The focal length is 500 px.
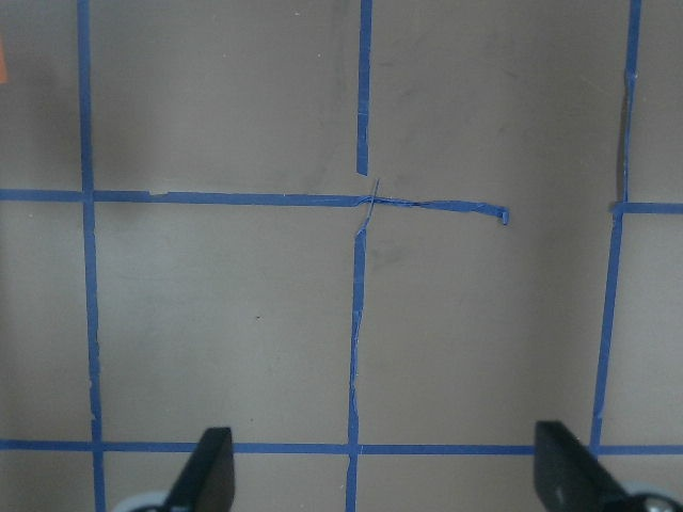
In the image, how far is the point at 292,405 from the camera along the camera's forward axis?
478 mm

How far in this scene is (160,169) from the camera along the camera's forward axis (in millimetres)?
442

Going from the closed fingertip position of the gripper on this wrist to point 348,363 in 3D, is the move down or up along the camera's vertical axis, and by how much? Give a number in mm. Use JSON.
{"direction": "down", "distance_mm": 43}

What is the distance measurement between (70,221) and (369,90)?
29.3 cm

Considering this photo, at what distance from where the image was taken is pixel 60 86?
16.93 inches

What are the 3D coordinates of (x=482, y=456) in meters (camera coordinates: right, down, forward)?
(0.139, 0.197, 0.491)

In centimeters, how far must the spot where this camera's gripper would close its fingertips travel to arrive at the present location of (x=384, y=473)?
36.6

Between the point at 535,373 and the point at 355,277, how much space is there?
19.8 cm

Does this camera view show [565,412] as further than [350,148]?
Yes

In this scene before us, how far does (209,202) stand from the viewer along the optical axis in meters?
0.447

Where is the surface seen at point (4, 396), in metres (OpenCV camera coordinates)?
(-0.322, 0.132, 0.470)

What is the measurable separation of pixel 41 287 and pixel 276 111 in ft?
0.887

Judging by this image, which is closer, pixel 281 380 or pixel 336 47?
pixel 336 47

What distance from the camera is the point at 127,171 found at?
442 mm

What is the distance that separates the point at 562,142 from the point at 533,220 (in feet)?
0.244

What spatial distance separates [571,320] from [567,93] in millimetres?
210

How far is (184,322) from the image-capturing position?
1.520 feet

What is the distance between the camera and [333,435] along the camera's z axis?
483 mm

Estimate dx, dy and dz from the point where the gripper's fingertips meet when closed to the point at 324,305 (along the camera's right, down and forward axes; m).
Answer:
(-0.029, -0.013, 0.304)

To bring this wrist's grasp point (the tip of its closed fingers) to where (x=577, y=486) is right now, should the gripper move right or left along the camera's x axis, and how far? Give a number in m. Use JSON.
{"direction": "right", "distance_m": 0.044}

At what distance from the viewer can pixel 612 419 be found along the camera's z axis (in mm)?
488

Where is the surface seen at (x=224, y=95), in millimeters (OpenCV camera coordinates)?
(-104, -143, 434)

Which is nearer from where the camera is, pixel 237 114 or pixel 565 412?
pixel 237 114

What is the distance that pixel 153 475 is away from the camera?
48.5 cm

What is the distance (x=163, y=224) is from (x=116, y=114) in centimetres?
10.3
